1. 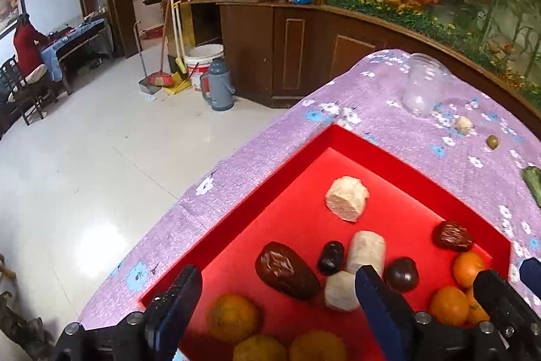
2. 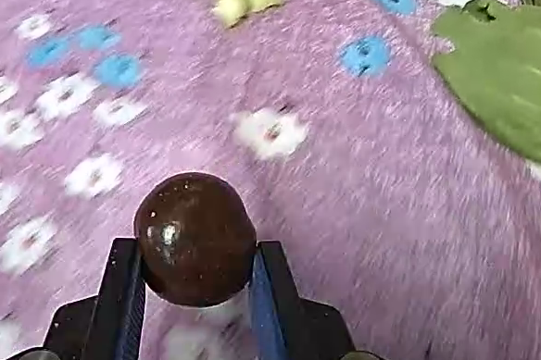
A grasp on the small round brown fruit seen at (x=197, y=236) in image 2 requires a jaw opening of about 0.025 metres.
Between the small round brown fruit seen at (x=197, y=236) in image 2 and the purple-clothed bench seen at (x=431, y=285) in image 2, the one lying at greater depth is the purple-clothed bench.
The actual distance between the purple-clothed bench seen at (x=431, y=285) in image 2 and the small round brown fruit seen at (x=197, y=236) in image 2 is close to 0.092 metres.
